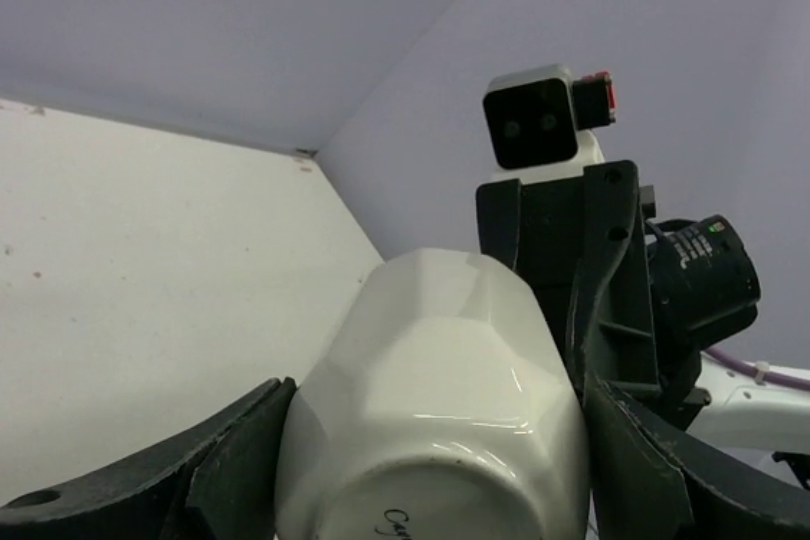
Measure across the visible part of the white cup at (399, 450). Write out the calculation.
Physical size ≈ 7.0 cm
Opposite edges: (281, 450), (586, 450)
Size in pixels = 586 − 281 = 305 px
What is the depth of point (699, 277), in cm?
30.4
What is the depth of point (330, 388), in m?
0.125
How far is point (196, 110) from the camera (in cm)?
74.2
